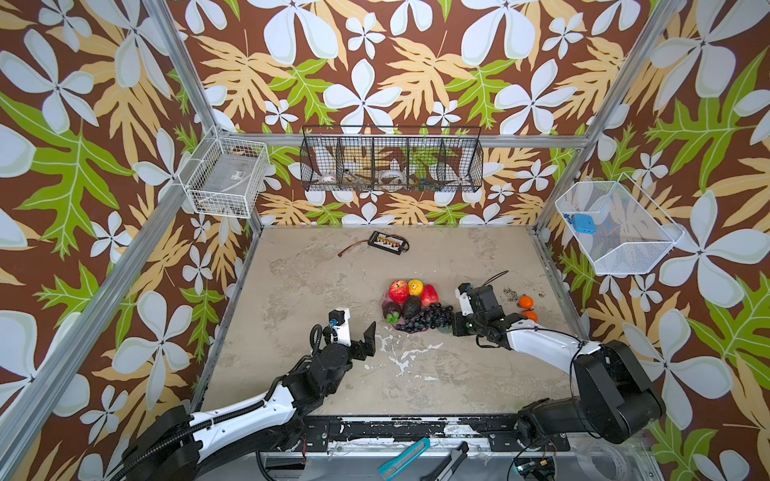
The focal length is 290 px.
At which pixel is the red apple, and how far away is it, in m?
(398, 291), 0.943 m
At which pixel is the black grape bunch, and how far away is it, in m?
(418, 323), 0.904 m
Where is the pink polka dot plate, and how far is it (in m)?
(392, 324), 0.926 m
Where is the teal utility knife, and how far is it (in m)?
(399, 461), 0.716 m
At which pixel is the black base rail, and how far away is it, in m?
(312, 433), 0.755 m
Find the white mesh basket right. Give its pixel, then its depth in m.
(632, 233), 0.794 m
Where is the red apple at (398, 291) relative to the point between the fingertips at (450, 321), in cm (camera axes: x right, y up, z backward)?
-16.3, 9.2, -1.9
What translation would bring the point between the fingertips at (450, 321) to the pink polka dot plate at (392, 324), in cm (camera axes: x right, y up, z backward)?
-18.3, -1.0, -0.1
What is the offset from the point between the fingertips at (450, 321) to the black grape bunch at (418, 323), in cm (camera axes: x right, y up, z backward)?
-10.6, -0.2, 2.1
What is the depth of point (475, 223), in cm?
126.5
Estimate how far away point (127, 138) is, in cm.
62.0
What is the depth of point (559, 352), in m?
0.523
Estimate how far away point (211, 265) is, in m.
0.936
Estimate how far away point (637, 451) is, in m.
0.736
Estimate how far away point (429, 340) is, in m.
0.916
